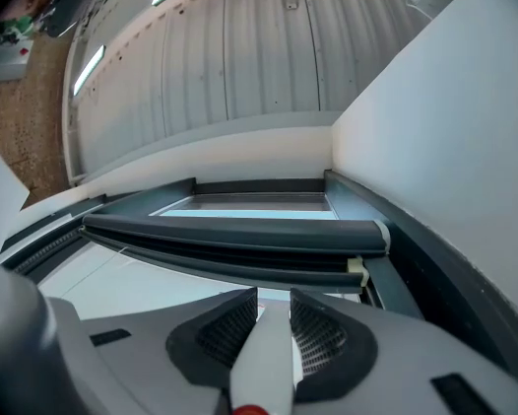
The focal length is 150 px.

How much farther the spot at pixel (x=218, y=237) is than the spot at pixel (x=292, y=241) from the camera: 2.6 centimeters.
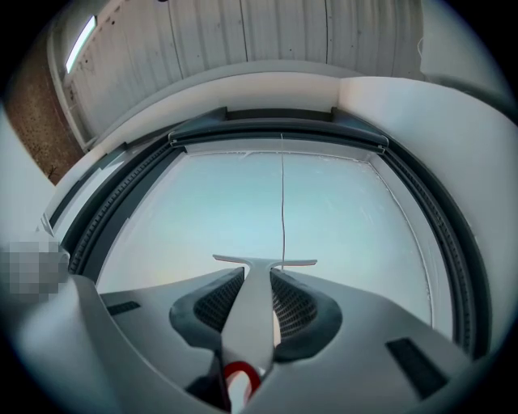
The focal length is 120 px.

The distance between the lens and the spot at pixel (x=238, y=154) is 43.1 centimeters.
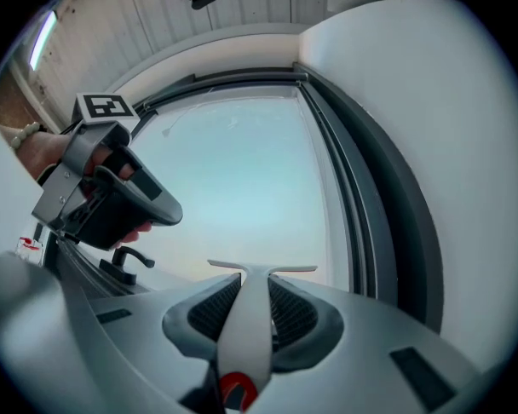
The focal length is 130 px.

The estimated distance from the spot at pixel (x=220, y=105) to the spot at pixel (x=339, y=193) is 60.1 centimeters.
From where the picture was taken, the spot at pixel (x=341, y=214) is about 16.5 centimeters away.
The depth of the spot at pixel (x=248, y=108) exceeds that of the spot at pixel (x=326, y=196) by 22.2 centimeters.
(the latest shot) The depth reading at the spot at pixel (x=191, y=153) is 32.1 centimeters.
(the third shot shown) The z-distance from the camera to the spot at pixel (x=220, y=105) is 48.2 centimeters.
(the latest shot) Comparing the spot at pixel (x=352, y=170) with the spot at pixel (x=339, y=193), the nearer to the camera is the spot at pixel (x=352, y=170).
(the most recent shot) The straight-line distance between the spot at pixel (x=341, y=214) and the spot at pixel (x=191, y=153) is 37.4 centimeters.
